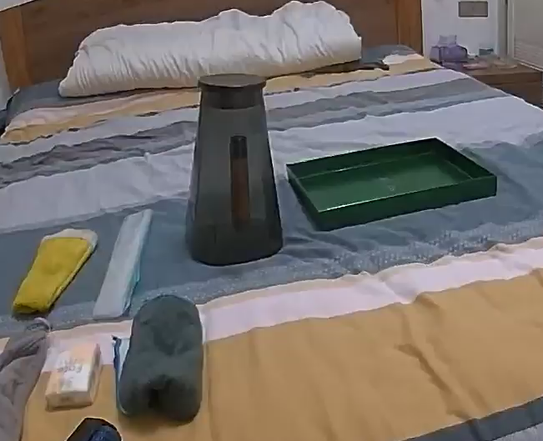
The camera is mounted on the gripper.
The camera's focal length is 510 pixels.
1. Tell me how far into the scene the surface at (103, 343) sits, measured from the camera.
~539 millimetres
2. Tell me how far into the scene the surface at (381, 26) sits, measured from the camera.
~2066 millimetres
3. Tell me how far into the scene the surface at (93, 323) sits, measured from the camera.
~589 millimetres
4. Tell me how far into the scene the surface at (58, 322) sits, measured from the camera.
~586 millimetres
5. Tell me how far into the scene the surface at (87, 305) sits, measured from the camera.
~618 millimetres
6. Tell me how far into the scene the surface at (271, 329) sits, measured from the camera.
~548 millimetres
